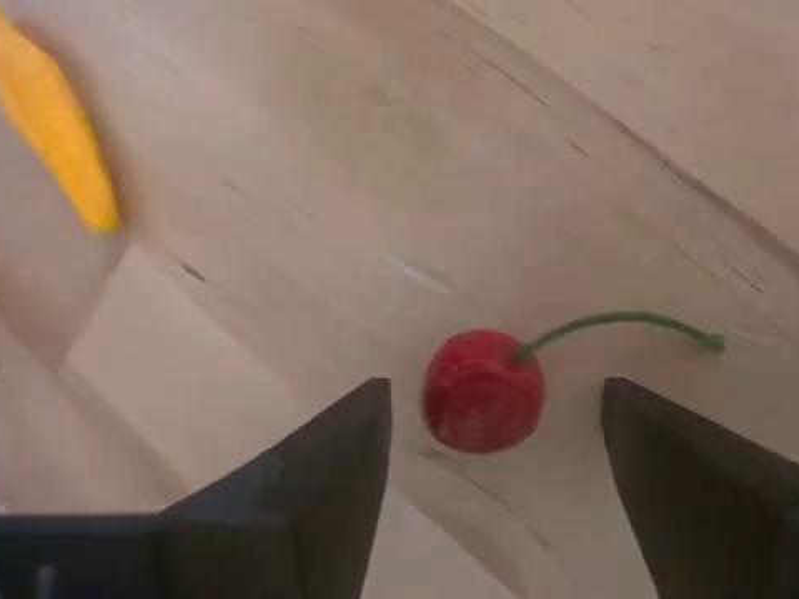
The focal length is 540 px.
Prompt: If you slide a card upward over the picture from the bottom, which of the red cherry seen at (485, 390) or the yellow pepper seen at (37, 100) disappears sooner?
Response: The red cherry

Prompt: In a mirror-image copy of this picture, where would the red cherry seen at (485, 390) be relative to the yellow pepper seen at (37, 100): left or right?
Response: Left

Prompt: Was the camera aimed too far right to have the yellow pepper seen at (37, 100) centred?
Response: Yes

